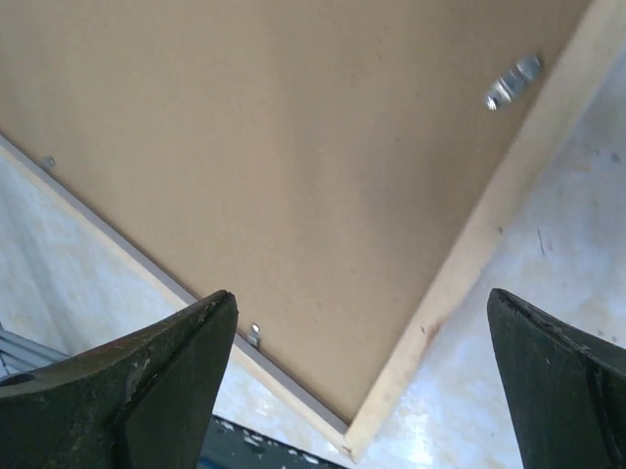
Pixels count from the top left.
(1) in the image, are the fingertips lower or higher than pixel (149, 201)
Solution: Lower.
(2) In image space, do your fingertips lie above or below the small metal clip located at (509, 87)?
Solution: Below.
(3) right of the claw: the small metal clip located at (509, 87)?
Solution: Yes.
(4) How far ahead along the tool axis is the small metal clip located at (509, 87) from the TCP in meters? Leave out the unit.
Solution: 0.067
